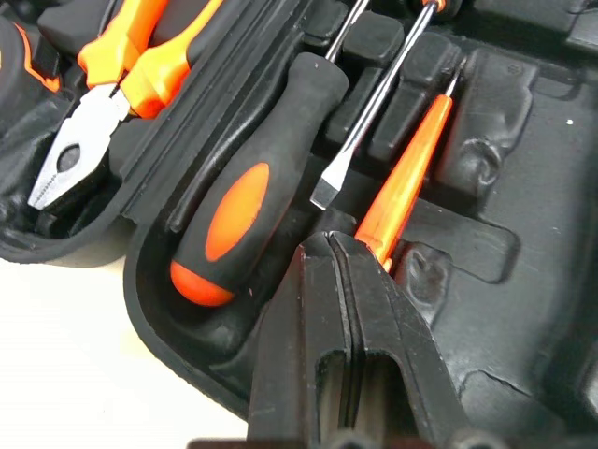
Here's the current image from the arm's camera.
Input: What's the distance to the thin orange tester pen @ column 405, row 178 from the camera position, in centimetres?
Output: 10.9 centimetres or so.
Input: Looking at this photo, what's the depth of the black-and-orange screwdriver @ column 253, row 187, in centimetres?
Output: It's about 11.0 centimetres away.
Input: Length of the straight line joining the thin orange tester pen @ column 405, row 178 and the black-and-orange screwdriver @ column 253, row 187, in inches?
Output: Somewhere around 1.8 inches.
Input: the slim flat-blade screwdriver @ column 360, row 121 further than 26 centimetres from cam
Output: No.
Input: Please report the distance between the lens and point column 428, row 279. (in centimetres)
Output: I'd estimate 10.2 centimetres.
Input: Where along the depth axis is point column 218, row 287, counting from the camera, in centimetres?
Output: I'd estimate 10.6 centimetres.
